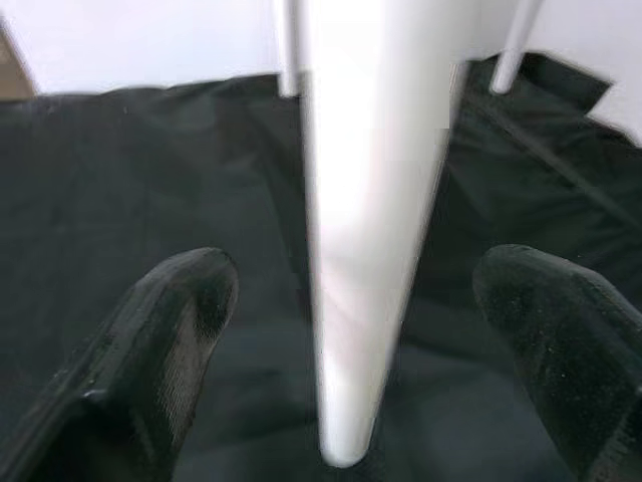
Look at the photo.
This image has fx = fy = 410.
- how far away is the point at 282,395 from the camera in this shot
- Roughly 23.9 cm.
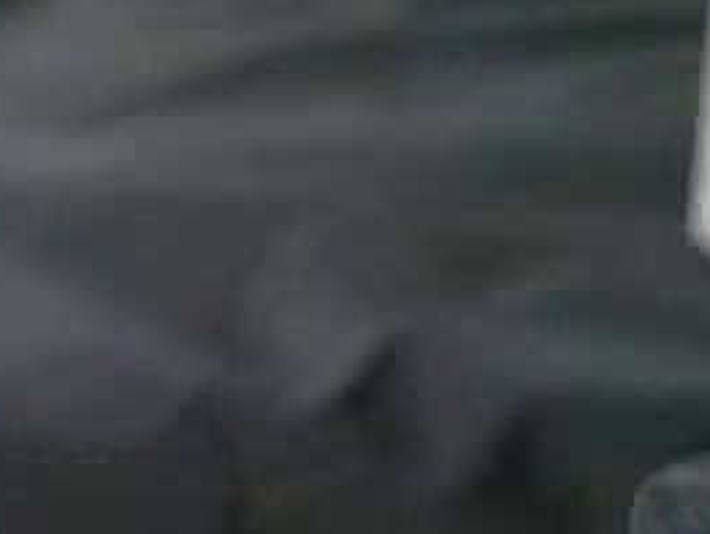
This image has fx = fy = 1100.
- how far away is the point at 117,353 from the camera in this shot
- Roughly 20.4 cm.
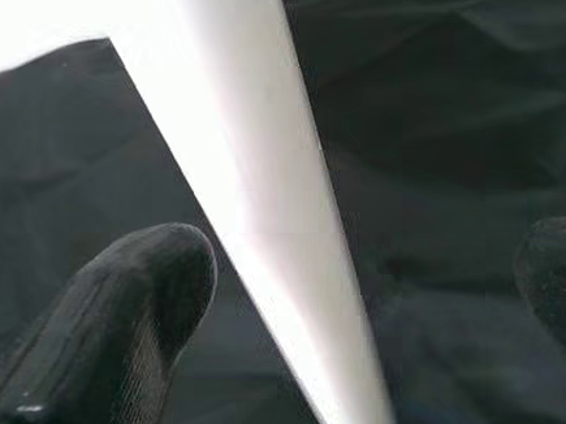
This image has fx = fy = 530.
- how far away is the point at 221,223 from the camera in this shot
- Roughly 12.0 cm.
